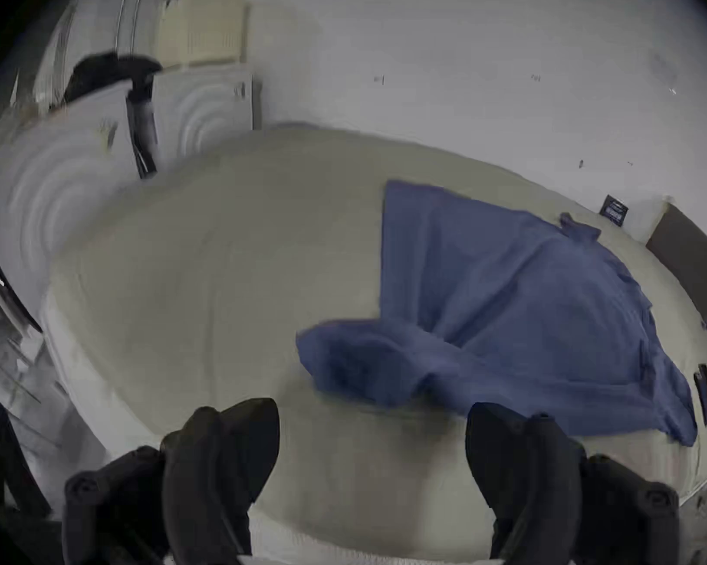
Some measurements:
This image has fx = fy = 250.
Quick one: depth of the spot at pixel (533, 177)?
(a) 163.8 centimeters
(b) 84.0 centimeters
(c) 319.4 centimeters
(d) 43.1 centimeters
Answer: b
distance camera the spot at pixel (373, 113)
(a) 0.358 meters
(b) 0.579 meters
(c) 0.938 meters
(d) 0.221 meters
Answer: c
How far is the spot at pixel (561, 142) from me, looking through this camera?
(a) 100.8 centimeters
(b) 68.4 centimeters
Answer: b
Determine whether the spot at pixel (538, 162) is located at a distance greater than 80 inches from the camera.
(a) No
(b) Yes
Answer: a
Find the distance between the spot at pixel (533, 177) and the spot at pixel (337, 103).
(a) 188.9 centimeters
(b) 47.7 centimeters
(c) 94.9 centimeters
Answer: c
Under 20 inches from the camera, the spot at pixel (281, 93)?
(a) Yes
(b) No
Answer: b
